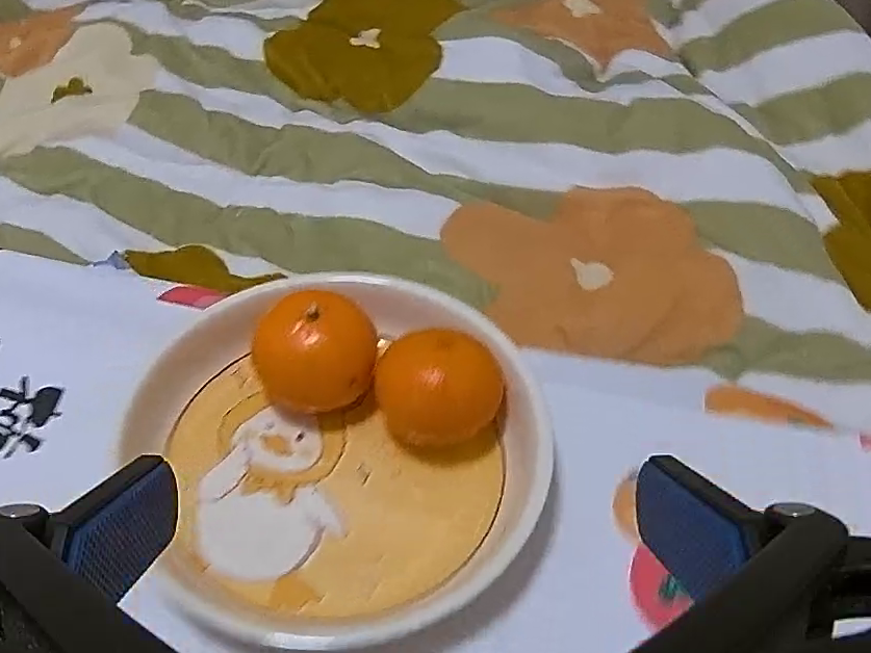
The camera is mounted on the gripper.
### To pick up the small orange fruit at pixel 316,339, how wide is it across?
approx. 5.9 centimeters

